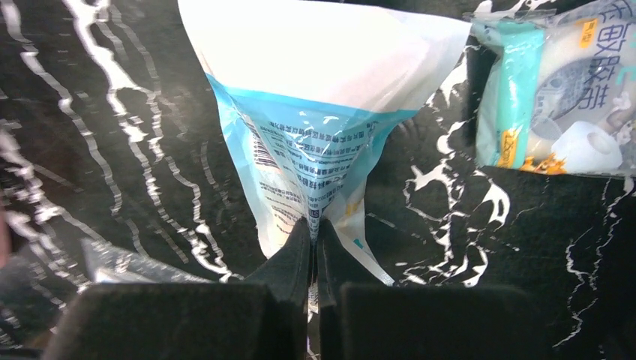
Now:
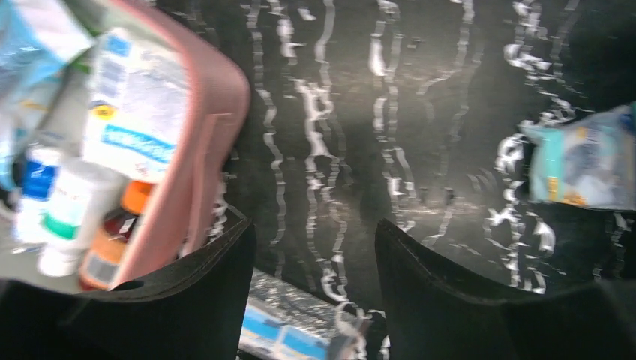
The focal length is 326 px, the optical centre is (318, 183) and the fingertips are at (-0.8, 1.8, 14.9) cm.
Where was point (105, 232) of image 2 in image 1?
out of view
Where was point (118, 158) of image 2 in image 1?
out of view
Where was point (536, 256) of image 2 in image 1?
[479, 228]
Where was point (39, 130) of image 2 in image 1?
out of view
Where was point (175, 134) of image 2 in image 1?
out of view
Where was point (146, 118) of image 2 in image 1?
out of view
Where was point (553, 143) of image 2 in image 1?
[524, 59]
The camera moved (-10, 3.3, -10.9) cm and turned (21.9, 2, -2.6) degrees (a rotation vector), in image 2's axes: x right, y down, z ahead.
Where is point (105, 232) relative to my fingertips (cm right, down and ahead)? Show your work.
Same point in image 1: out of view, so can't triangulate
Estimated depth ~ 25.1 cm
Right of the camera ~ -16.6 cm
Down from the camera ~ 3.9 cm
Offset = (right, down, depth) - fingertips = (-16.6, 3.9, 25.1) - (-0.8, 1.8, 14.9) = (-15.8, 2.1, 10.2) cm
If I closed now, would that point be between the fingertips? no
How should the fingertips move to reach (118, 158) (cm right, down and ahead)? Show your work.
Same point in image 1: out of view, so can't triangulate
Estimated depth ~ 25.9 cm
Right of the camera ~ -16.1 cm
Down from the camera ~ -2.0 cm
Offset = (right, down, depth) - fingertips = (-16.1, -2.0, 25.9) - (-0.8, 1.8, 14.9) = (-15.3, -3.8, 11.0) cm
If I closed now, would that point be between the fingertips? no
